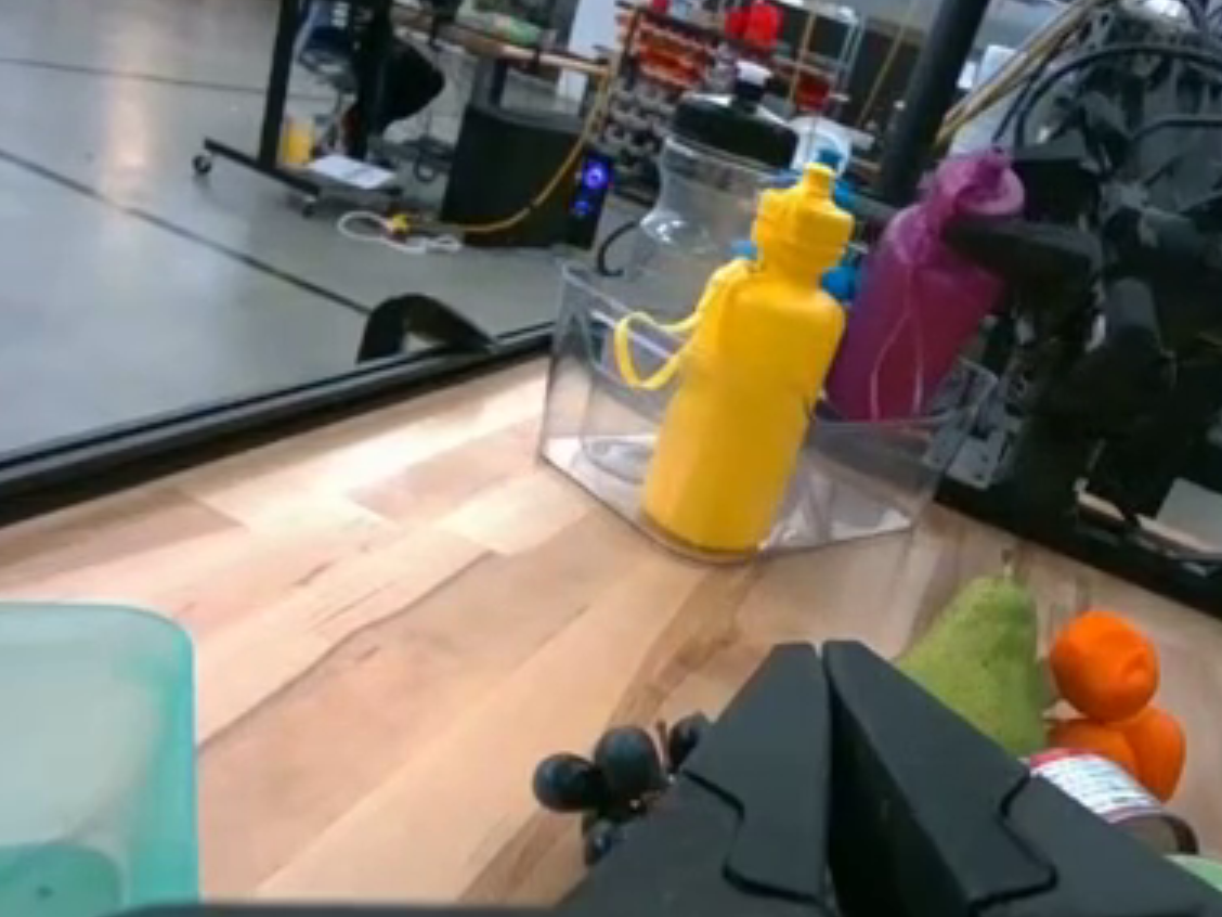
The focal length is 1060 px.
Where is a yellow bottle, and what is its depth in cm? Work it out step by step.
Position in the image: (758, 356)
Endpoints: (691, 546), (823, 168)
Size in pixels = sqrt((823 - 691)^2 + (546 - 168)^2) = 400 px
True size ≈ 19.3 cm
Depth = focal length * true size / size in pixels = 1060 * 19.3 / 400 = 51.1 cm
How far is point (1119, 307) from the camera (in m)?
0.503
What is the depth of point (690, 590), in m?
0.498
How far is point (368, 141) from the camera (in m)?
4.002
